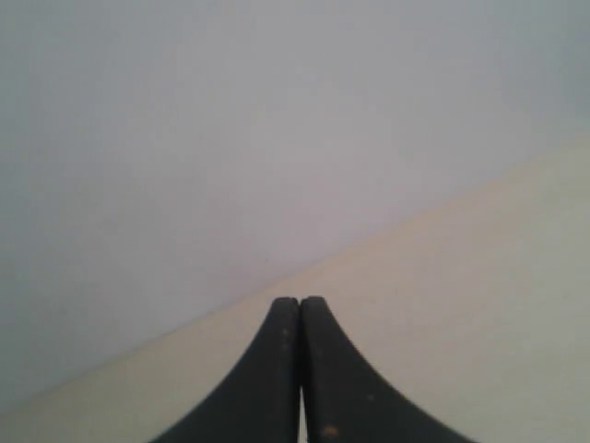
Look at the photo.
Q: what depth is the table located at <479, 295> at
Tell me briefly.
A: Depth: 46.9 cm.
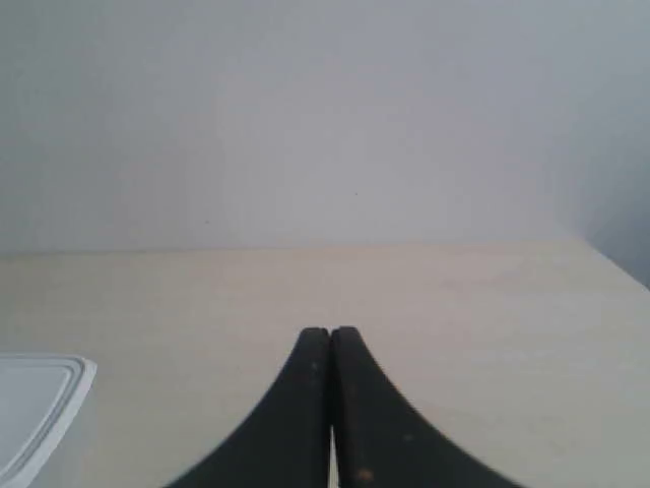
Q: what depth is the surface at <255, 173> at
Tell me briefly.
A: Depth: 63.7 cm.
